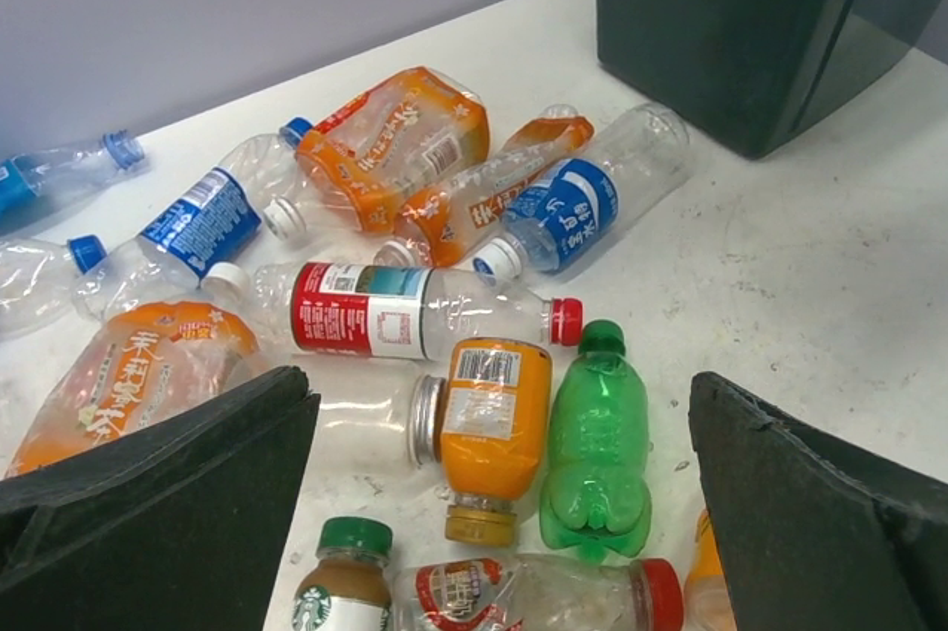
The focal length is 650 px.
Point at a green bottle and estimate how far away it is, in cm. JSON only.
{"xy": [595, 493], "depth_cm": 33.4}
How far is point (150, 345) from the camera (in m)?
0.391
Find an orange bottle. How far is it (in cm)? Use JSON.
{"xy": [502, 368], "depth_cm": 36.9}
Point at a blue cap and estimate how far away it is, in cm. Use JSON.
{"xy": [88, 250], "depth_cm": 48.8}
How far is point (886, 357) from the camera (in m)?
0.449
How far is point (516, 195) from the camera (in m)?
0.498
